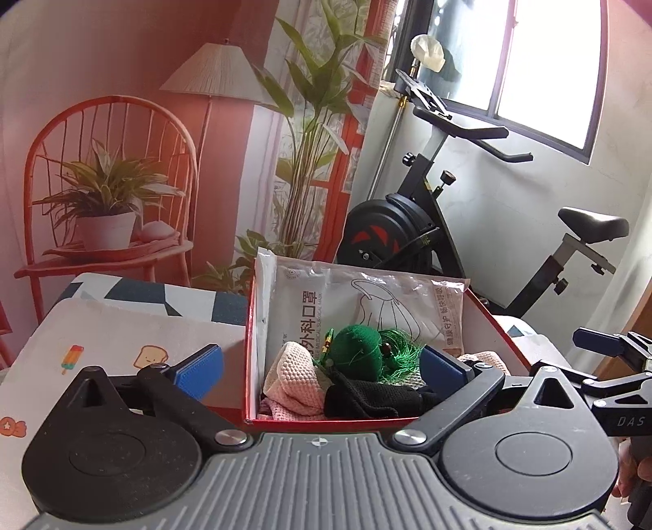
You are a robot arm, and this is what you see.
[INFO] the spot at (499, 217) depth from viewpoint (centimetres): 108.0
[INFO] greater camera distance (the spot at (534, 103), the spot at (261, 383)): spot at (534, 103)
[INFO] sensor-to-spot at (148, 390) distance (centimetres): 7.6
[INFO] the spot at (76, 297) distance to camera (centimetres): 38.5
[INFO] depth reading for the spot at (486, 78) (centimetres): 108.3
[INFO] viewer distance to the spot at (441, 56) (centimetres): 112.8
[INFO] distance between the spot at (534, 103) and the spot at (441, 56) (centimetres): 50.9
